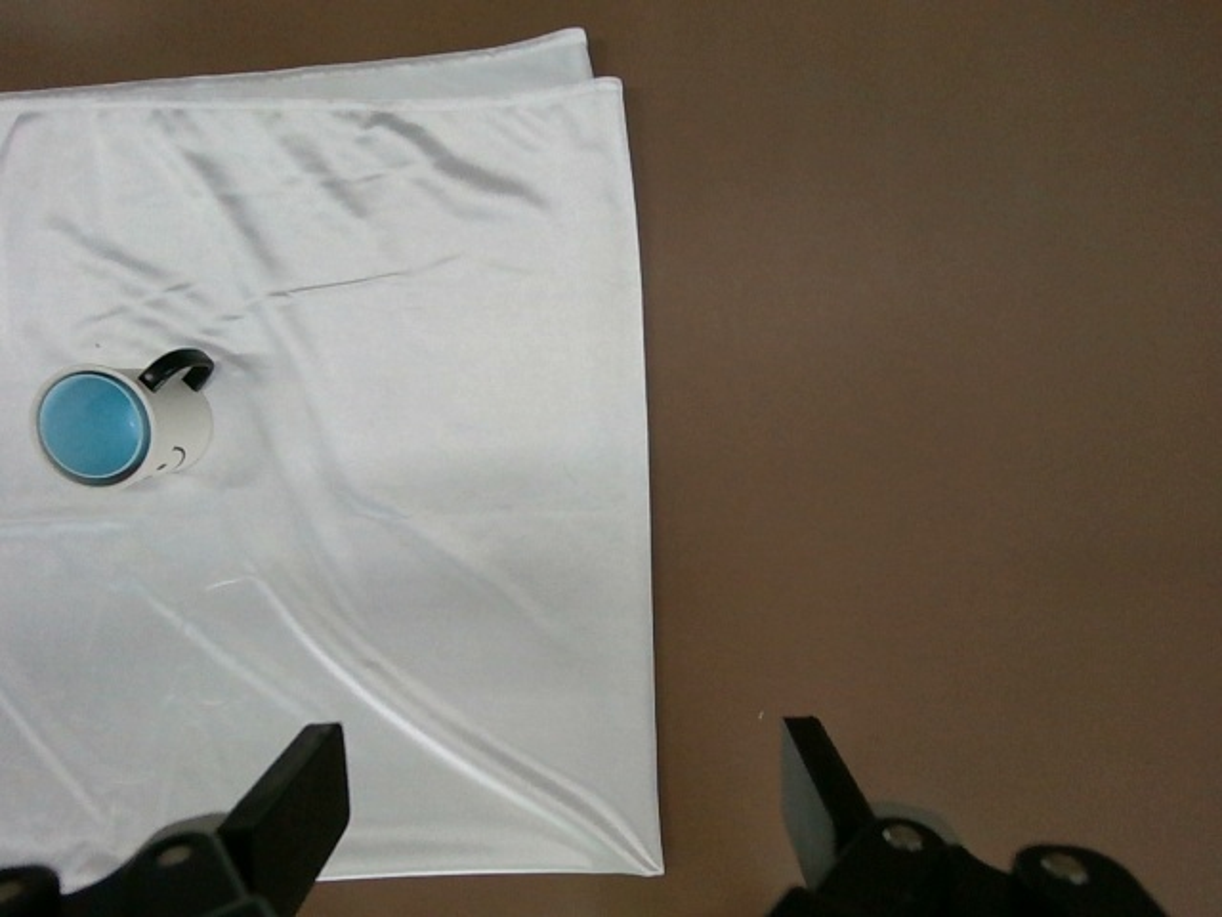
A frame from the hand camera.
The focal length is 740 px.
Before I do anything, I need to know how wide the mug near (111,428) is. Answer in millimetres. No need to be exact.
Approximately 82 mm.

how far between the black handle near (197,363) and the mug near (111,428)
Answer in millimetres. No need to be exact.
Approximately 85 mm.

